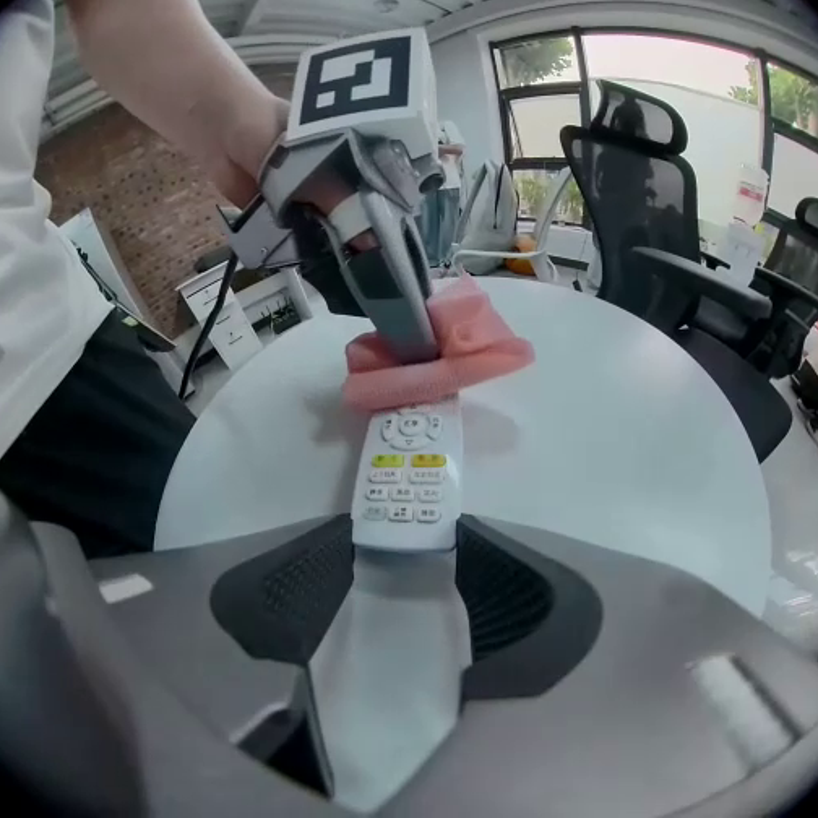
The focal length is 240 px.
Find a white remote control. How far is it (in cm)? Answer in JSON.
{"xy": [408, 468], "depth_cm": 11.7}
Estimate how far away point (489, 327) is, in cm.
13.4
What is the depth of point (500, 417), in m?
0.16
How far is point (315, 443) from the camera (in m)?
0.17
